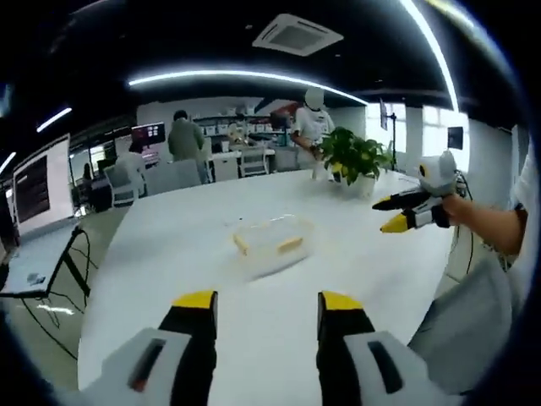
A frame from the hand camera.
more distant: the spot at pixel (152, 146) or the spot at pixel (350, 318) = spot at pixel (152, 146)
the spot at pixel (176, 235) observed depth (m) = 0.52
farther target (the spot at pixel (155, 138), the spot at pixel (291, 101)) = spot at pixel (291, 101)
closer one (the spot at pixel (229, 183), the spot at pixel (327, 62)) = spot at pixel (229, 183)
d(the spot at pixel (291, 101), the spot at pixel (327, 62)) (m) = 3.03
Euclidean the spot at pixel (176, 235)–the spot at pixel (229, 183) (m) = 0.66
